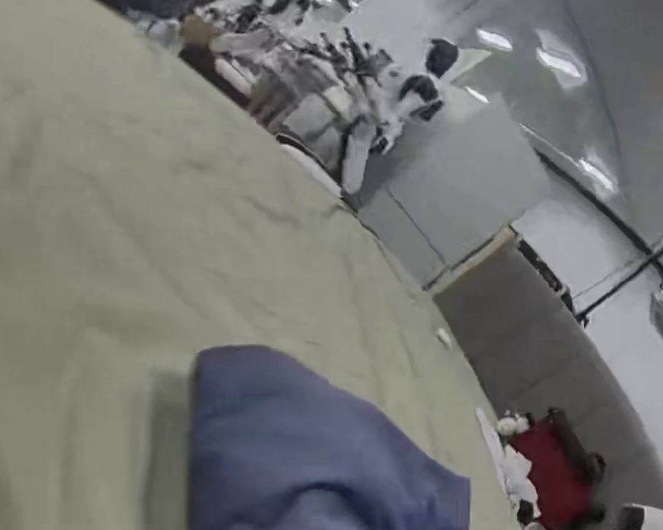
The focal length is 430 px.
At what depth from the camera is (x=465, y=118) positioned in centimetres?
322.7

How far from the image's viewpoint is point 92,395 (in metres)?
0.126

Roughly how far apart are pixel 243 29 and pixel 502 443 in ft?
12.007

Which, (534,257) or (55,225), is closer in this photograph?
(55,225)

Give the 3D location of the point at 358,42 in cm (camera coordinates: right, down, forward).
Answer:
(19.8, -124.6, 227.3)

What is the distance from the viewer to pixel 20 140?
19.4cm

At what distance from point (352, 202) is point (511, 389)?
1.915 meters

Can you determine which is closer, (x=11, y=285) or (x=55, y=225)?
(x=11, y=285)

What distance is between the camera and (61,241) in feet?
0.548

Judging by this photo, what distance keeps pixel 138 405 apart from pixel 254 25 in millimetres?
3884

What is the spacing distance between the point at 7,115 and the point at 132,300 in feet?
0.490

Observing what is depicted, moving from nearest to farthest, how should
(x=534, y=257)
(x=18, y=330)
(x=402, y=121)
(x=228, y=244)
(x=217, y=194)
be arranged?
(x=18, y=330), (x=228, y=244), (x=217, y=194), (x=402, y=121), (x=534, y=257)

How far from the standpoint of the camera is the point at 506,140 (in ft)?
10.838

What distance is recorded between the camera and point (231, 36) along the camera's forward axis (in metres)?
3.355

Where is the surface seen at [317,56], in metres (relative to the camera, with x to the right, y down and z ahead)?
(-0.037, -1.805, 3.544)

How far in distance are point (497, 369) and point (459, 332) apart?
0.618 ft

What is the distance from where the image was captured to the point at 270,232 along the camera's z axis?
0.428 meters

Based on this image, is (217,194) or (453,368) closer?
(217,194)

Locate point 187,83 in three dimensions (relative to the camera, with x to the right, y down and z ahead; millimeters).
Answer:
(-226, -325, 694)

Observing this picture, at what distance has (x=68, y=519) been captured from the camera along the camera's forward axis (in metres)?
0.088

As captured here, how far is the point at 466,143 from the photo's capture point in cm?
329.1

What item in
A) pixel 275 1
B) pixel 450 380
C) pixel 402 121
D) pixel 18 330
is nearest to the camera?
pixel 18 330

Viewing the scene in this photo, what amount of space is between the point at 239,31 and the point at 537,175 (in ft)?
8.909
